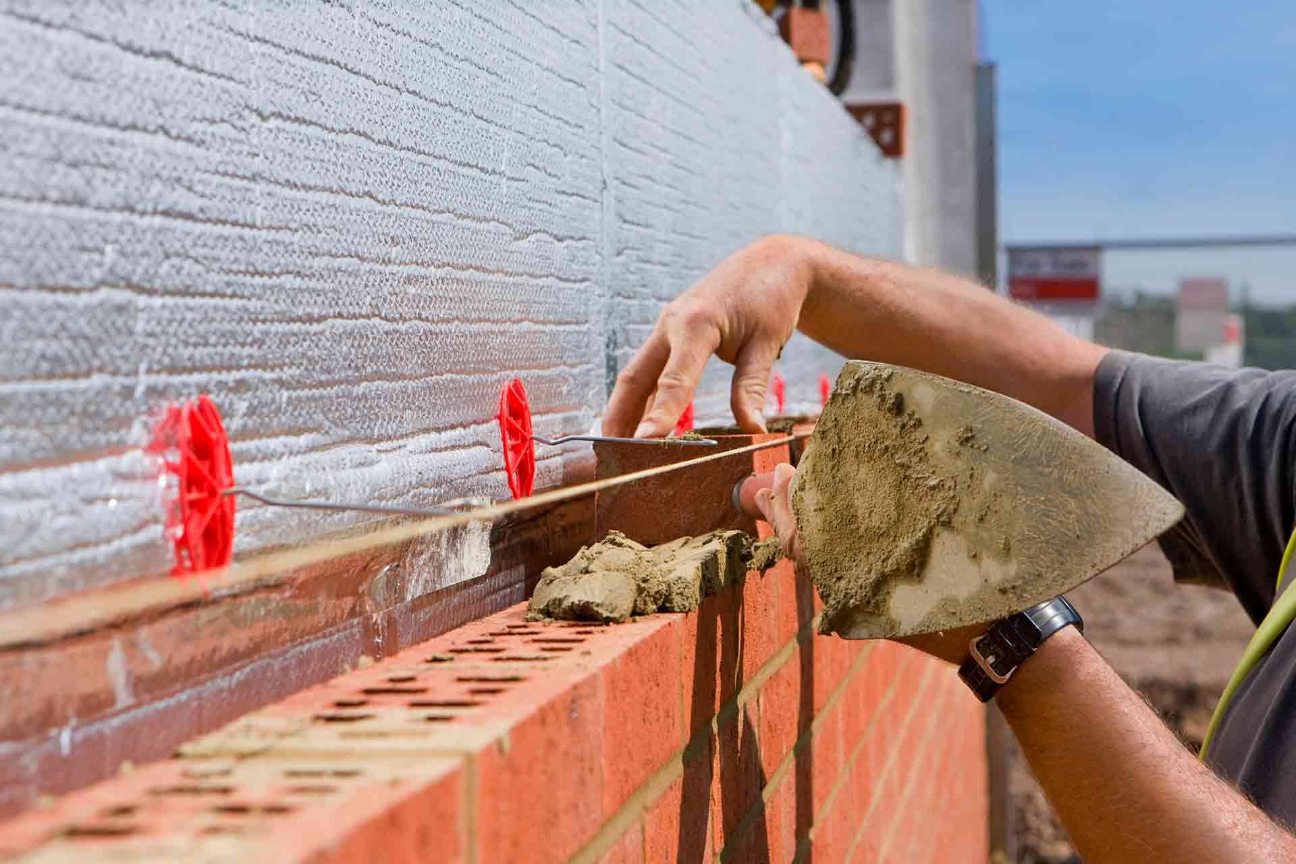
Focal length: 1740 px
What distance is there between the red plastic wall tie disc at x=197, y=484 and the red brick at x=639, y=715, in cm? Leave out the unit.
20.7

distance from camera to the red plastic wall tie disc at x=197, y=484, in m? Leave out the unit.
0.596

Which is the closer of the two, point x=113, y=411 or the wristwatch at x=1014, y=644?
point x=113, y=411

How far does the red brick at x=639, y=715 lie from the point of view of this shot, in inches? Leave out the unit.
27.5

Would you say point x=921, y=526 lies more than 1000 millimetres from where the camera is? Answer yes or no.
No.

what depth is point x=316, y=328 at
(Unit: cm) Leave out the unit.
65.2

